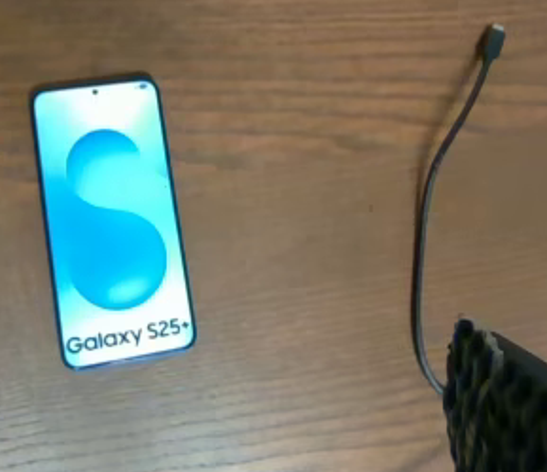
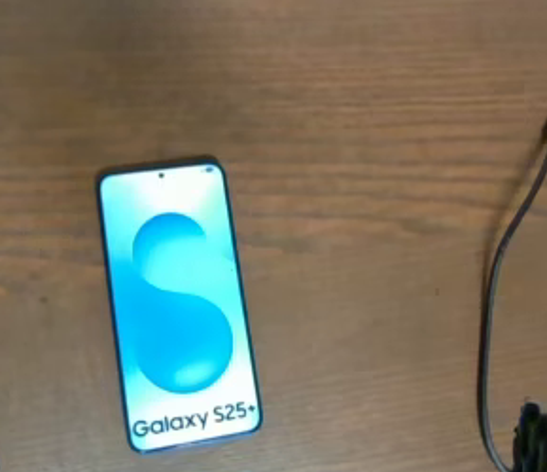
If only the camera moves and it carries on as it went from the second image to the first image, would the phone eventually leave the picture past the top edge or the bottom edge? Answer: The top edge
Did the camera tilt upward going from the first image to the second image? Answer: Yes
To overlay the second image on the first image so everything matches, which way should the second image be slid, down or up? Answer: Up
